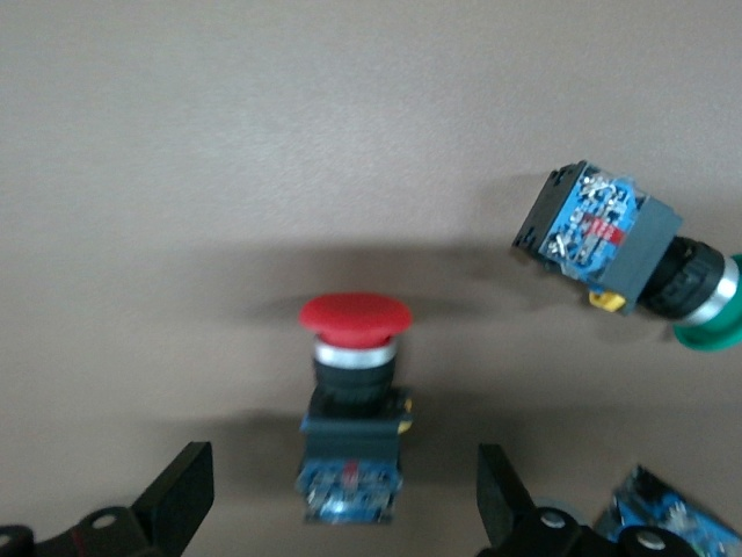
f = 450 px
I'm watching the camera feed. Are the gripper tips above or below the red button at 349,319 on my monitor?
below
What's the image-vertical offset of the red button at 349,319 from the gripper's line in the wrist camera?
up by 51 mm
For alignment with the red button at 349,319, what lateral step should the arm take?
right by 2 mm
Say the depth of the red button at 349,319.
roughly 153 mm
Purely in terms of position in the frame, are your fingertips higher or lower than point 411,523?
higher
